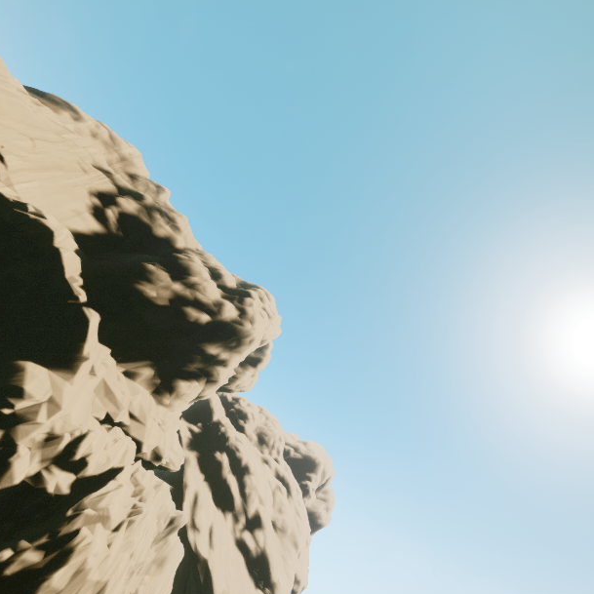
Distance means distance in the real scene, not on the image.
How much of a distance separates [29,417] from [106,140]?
101 feet

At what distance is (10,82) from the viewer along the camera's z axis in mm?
22390

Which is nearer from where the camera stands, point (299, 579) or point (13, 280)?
point (13, 280)

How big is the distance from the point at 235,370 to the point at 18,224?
21.9 meters

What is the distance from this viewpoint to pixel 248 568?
1278 inches

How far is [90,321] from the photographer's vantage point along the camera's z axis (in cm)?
1855

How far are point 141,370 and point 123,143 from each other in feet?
90.2

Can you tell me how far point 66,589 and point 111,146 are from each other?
3689 centimetres

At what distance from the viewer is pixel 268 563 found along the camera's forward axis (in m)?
33.4

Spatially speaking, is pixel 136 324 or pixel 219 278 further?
pixel 219 278

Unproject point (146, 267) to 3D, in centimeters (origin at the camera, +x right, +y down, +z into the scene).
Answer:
(-1114, -215, 2314)

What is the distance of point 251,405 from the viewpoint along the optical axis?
190 ft

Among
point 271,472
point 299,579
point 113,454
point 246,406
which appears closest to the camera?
point 113,454

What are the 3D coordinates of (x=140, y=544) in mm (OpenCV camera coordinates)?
(-8219, 12988, 16596)

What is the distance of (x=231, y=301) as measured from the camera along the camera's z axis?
28500 millimetres

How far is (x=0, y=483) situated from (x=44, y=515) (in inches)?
95.3

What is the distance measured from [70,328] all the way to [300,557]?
138 ft

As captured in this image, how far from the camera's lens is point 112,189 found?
95.3ft

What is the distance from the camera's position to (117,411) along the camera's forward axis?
1796 cm

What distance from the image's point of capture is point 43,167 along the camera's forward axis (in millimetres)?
22411

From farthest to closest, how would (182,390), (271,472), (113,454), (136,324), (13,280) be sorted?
(271,472)
(182,390)
(136,324)
(13,280)
(113,454)

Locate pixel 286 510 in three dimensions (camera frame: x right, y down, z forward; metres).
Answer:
(-1.51, 28.05, 41.29)

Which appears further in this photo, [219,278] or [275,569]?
[275,569]
